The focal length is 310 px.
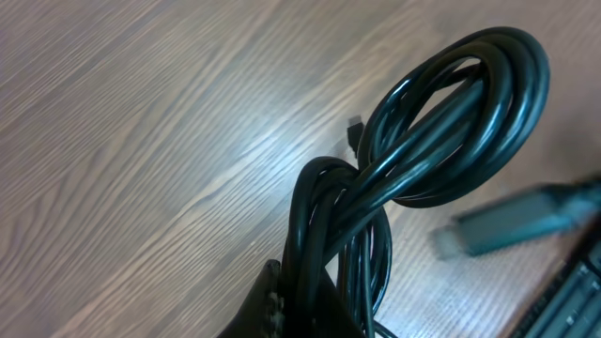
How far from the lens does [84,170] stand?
34.4 cm

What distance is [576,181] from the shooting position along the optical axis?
381mm

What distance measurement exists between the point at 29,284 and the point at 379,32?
49.9cm

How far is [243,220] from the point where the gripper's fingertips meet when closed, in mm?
261

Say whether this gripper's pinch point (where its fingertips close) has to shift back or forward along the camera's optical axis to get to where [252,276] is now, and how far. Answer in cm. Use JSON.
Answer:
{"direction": "forward", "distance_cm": 24.4}

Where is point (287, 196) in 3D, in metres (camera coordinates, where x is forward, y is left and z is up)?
(0.355, 0.016, -0.032)

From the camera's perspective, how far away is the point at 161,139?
355mm

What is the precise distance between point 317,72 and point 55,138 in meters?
0.316

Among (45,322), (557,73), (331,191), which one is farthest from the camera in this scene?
(557,73)

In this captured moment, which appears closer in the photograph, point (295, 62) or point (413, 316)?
point (413, 316)

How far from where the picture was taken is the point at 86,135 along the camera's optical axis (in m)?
0.350

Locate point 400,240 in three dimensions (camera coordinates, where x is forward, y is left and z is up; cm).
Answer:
(35.6, -11.6, -8.3)

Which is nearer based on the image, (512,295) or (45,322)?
(45,322)

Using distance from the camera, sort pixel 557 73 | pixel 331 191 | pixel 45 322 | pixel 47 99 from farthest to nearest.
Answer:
pixel 557 73 → pixel 47 99 → pixel 45 322 → pixel 331 191

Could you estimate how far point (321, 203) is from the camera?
0.315ft

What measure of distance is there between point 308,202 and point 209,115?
29.9cm

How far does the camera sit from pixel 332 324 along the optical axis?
59 mm

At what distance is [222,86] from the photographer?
36.9 cm

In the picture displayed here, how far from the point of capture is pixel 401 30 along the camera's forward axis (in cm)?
39.7

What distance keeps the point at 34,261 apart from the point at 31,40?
0.258 m

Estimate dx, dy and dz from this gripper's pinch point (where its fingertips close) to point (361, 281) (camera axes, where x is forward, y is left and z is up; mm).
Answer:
(27, -25, -11)

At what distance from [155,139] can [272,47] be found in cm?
18.1

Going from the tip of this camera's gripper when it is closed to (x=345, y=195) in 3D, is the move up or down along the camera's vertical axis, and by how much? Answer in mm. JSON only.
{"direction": "up", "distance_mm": 25}

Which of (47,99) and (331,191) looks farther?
(47,99)

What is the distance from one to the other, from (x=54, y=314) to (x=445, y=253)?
0.435 meters

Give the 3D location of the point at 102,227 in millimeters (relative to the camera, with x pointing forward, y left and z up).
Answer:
(336, 221, -65)

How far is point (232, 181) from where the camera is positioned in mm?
353
